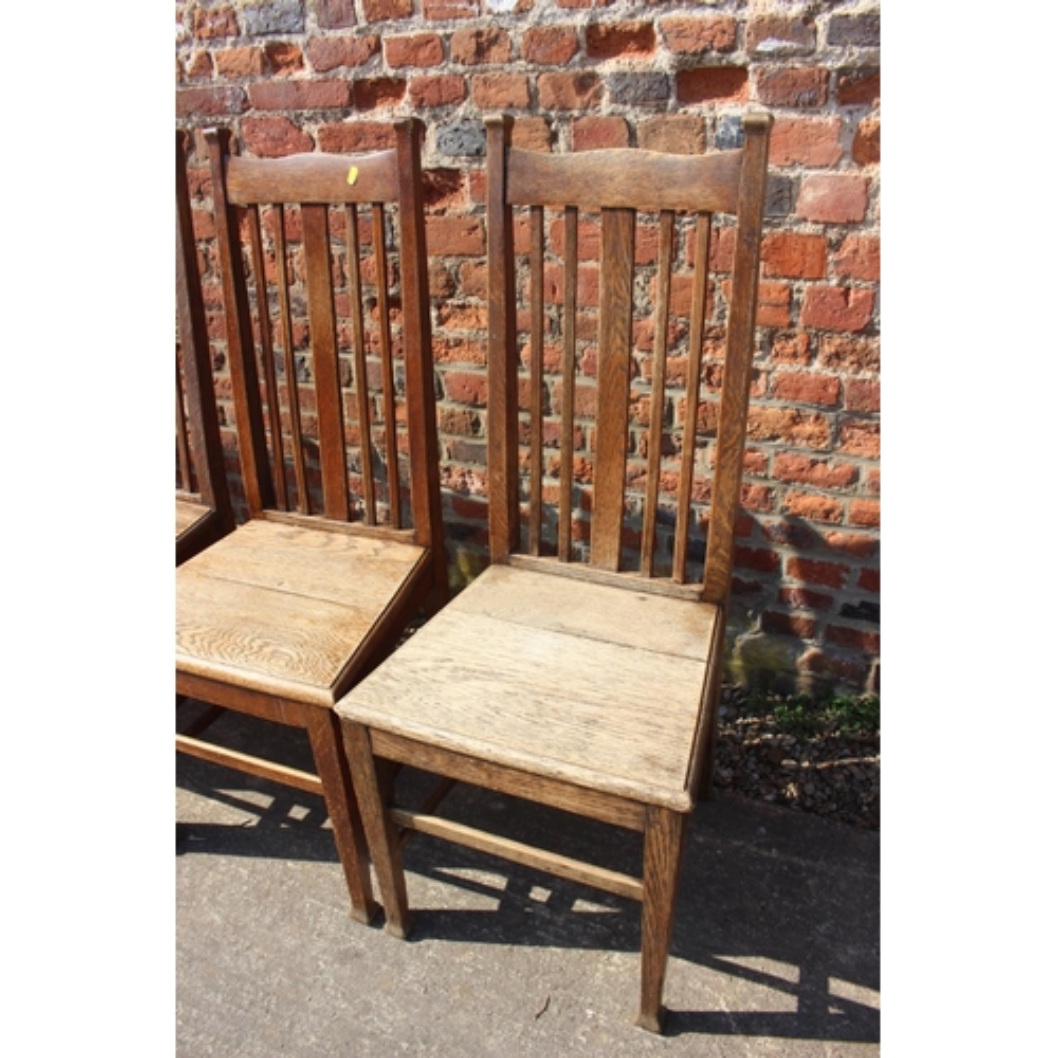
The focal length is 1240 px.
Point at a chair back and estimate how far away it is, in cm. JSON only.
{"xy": [623, 356], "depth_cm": 178.5}
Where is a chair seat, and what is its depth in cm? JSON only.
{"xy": [553, 684], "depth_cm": 170.2}
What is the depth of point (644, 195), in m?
1.697
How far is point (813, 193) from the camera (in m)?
1.922
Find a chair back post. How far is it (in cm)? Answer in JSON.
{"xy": [737, 362], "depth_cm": 170.6}
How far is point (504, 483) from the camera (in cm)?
192.4
